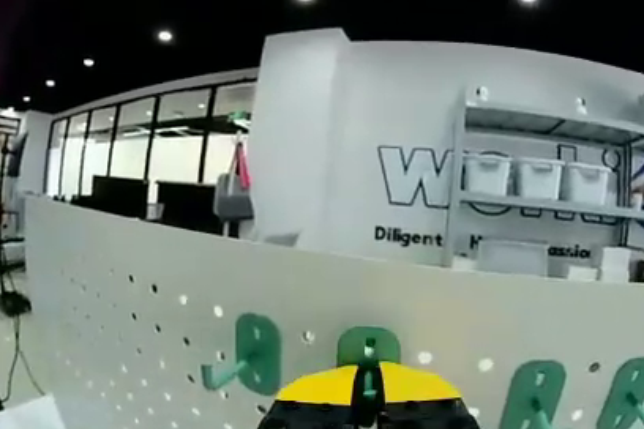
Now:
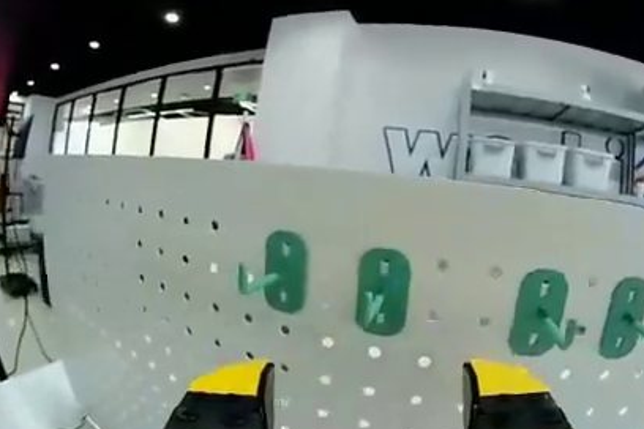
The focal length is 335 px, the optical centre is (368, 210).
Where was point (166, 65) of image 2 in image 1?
[160, 83]
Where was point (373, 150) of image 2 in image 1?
[367, 169]
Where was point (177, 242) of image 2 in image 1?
[150, 310]
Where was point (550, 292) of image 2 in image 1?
[545, 382]
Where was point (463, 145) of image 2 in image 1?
[458, 163]
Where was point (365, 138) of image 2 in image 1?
[359, 157]
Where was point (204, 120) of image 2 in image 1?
[198, 139]
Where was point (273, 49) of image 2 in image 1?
[267, 68]
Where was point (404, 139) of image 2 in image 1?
[399, 157]
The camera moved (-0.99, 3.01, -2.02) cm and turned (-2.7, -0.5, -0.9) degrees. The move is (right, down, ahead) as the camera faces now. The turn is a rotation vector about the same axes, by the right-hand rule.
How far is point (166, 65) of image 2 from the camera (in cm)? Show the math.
Match in image 1: (160, 83)
Lens distortion: too large to triangulate
Estimated depth ≈ 369.2 cm
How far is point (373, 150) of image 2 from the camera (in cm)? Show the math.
Match in image 1: (367, 169)
Lens distortion: small
Corrected for the turn = (367, 169) rotated by (2.7, 0.5, 0.9) degrees = (371, 153)
Disparity in y = 153 - 150 = 3 px, too small to triangulate
Estimated depth ≈ 262.2 cm
